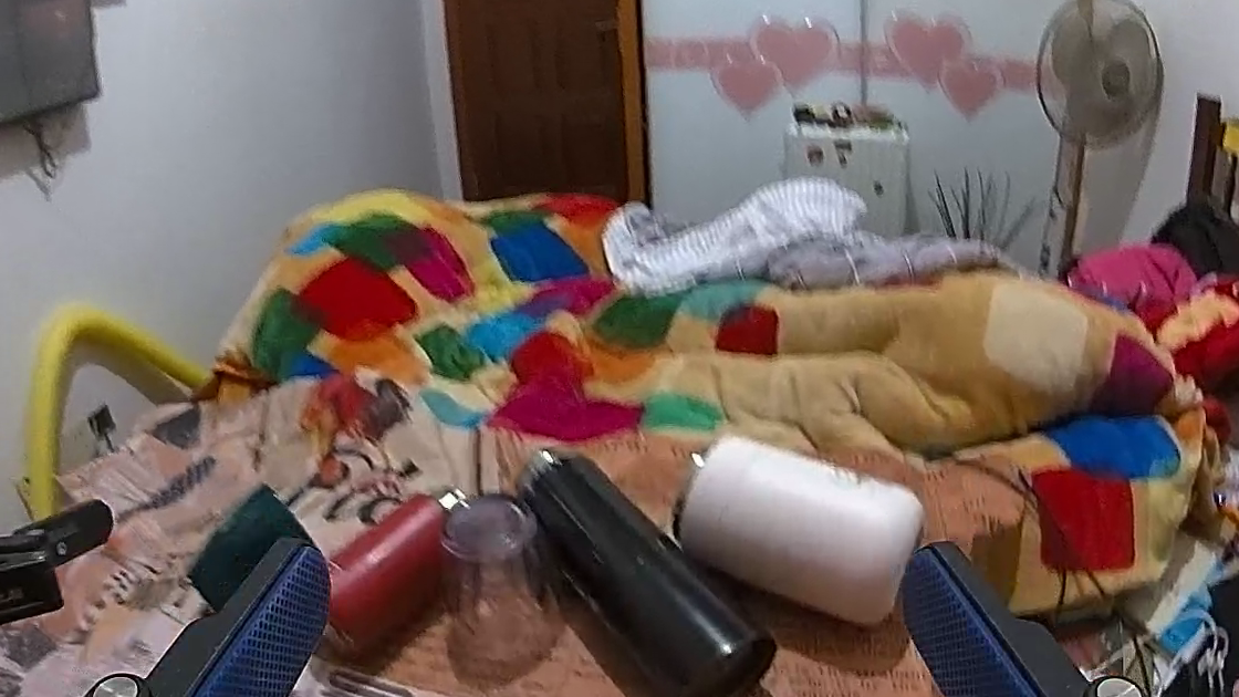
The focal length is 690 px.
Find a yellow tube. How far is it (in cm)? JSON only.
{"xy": [74, 328], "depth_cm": 111.7}
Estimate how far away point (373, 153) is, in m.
2.409
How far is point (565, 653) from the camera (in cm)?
37.4
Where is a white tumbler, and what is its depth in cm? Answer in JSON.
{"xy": [811, 532], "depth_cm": 35.0}
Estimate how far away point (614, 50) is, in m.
2.596
